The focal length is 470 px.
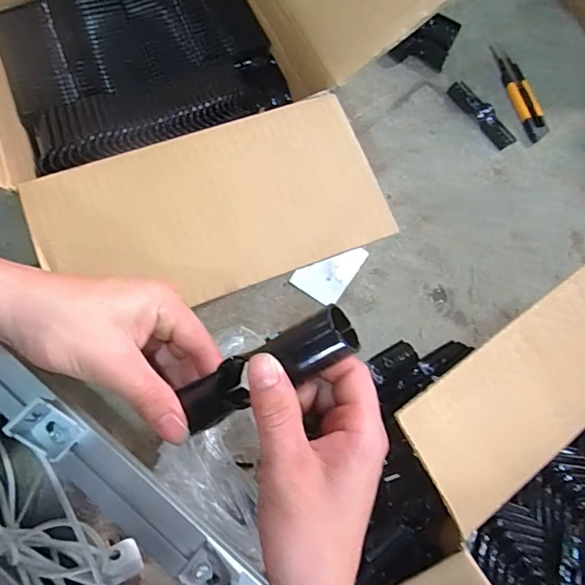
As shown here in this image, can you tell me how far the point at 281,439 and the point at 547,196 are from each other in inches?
24.71

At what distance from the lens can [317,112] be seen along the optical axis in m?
0.391

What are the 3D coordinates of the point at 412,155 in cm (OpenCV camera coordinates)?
(18.0, -20.6, 70.3)

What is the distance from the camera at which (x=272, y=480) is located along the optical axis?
0.743ft

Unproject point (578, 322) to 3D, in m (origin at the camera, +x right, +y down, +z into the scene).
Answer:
(0.266, 0.028, 0.436)

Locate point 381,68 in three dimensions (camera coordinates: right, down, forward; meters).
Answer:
(0.143, -0.360, 0.754)

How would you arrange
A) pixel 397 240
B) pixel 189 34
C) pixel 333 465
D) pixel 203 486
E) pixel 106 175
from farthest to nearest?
pixel 397 240, pixel 189 34, pixel 203 486, pixel 106 175, pixel 333 465

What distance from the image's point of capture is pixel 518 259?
649 mm

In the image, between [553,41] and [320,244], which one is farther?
[553,41]

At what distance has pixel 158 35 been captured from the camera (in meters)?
0.507

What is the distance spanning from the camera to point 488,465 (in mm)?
404

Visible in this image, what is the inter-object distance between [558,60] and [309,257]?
0.675 m

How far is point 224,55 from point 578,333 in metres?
0.462

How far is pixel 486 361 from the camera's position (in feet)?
1.323

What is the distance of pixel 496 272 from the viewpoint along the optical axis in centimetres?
64.2

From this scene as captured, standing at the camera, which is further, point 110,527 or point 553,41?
point 553,41

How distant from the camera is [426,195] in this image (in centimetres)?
68.7

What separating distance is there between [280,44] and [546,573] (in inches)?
24.17

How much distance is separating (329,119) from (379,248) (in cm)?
29.4

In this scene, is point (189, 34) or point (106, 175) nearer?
point (106, 175)

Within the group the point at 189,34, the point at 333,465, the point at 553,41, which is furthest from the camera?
the point at 553,41

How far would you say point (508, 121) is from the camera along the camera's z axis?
2.368 ft

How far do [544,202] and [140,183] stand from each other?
22.86 inches
